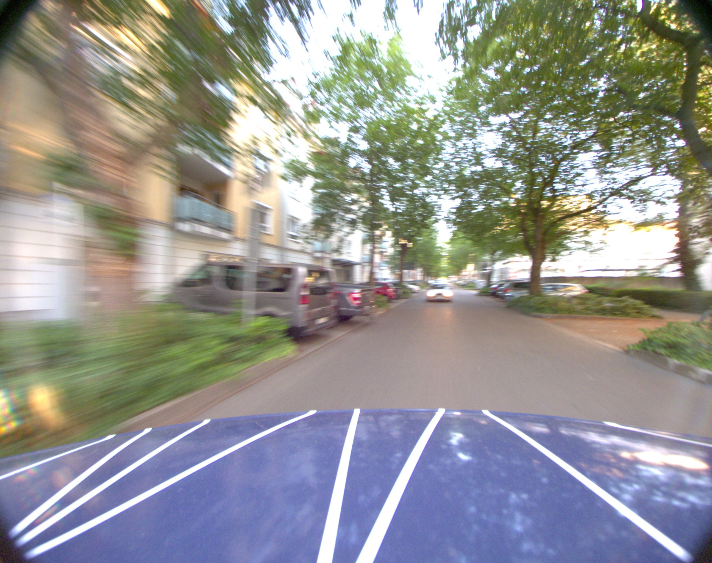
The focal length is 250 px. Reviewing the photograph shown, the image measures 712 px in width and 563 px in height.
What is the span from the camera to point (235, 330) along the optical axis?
17.2 ft

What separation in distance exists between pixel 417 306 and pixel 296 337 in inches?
488

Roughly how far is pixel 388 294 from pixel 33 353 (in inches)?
616

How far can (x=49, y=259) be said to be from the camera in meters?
6.36

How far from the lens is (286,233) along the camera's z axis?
52.3 feet

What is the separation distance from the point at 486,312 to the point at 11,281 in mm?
16906

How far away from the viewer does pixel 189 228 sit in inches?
352

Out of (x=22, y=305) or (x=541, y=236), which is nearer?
(x=22, y=305)

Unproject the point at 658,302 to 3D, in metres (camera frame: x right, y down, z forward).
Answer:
(16.14, 0.96, 13.42)

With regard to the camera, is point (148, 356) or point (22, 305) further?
point (22, 305)

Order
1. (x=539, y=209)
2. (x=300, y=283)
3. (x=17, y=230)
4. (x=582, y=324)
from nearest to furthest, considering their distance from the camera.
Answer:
(x=300, y=283)
(x=17, y=230)
(x=582, y=324)
(x=539, y=209)

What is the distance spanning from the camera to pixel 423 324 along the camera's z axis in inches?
379

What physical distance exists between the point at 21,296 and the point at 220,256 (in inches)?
231

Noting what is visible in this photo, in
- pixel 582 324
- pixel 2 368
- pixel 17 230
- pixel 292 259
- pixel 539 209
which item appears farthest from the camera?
pixel 292 259

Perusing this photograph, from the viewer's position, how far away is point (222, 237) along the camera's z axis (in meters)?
10.7

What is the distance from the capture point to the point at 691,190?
21.8 ft

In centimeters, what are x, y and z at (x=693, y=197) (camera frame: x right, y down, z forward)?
(934, -240, 695)

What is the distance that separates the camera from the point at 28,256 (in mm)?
6034

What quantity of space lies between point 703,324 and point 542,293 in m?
9.15

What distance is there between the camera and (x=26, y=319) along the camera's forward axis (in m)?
6.00

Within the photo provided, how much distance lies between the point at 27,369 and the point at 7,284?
5.00 metres

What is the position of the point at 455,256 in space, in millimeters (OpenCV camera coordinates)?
(20748, -5862, 52708)

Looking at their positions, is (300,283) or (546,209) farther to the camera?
(546,209)
